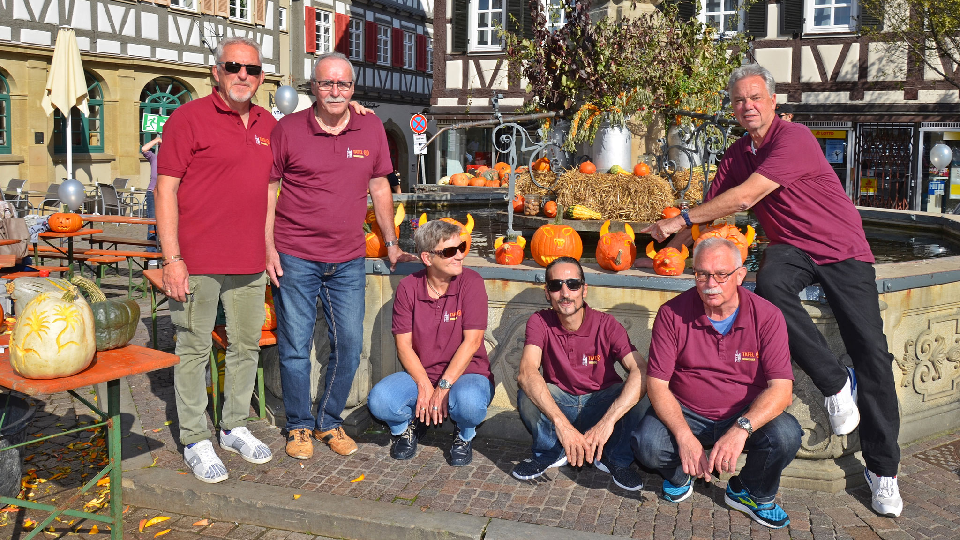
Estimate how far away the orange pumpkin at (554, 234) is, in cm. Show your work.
Opposite edges: (560, 205), (541, 265)
Real span ~ 33.7 cm
Apparent span = sqrt((560 - 541)**2 + (265 - 205)**2) = 63 px
Focal length ~ 870 px
Distance = focal length * real span / apparent span = 870 * 33.7 / 63 = 465.4 cm
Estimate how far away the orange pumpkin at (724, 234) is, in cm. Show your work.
Opposite edges: (691, 229), (756, 238)
Real span ~ 33.1 cm
Apparent span = sqrt((756 - 691)**2 + (238 - 229)**2) = 66 px
Distance = focal length * real span / apparent span = 870 * 33.1 / 66 = 436.3 cm
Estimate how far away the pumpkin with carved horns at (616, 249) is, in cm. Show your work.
Opposite edges: (609, 220), (609, 270)
Real span ~ 24.2 cm
Apparent span = 270 - 220 = 50 px
Distance = focal length * real span / apparent span = 870 * 24.2 / 50 = 421.1 cm
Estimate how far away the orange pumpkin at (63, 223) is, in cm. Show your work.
Opposite edges: (47, 222), (83, 222)
Real span ~ 33.0 cm
Apparent span = 83 - 47 = 36 px
Distance = focal length * real span / apparent span = 870 * 33.0 / 36 = 797.5 cm
